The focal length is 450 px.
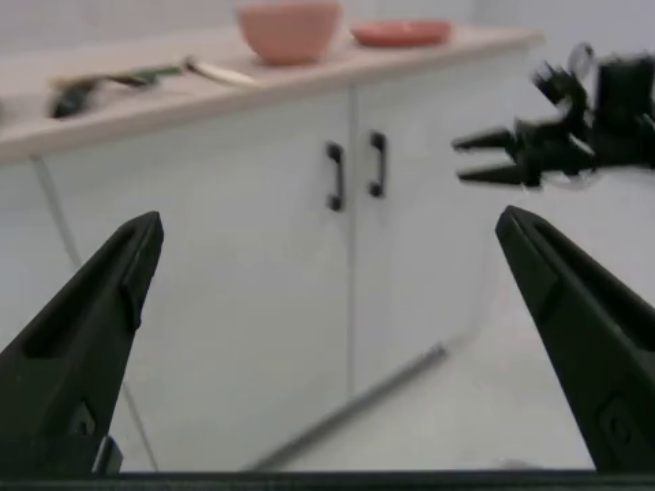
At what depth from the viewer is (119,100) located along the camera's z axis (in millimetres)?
501

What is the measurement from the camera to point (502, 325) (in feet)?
4.205

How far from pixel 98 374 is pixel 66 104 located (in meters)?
0.457

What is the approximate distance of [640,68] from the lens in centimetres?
45.3

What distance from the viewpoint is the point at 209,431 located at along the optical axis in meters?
0.714

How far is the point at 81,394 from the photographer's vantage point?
0.252 ft

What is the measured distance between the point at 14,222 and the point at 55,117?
0.383ft

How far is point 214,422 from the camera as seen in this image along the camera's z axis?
0.715 metres

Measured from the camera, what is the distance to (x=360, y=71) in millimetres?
601

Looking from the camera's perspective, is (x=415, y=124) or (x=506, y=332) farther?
(x=506, y=332)

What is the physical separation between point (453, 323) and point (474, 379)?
0.540 ft

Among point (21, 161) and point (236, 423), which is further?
point (236, 423)

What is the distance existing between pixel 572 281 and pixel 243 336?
62.2cm

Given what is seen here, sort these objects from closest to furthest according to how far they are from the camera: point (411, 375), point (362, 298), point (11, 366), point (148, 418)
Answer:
point (11, 366) < point (148, 418) < point (362, 298) < point (411, 375)

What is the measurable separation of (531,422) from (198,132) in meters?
0.968

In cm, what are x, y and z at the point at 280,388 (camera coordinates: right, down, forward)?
(-8.5, 25.4, 78.3)

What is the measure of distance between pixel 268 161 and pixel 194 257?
0.158 meters

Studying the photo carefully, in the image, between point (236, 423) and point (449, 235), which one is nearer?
point (236, 423)

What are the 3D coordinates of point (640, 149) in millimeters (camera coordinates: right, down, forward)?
(327, -101, 482)

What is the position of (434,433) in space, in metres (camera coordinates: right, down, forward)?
(0.238, 0.420, 0.998)

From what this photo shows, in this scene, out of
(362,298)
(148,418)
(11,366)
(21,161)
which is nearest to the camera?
(11,366)

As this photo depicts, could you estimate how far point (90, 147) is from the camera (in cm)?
44.1

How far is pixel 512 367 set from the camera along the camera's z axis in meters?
1.159
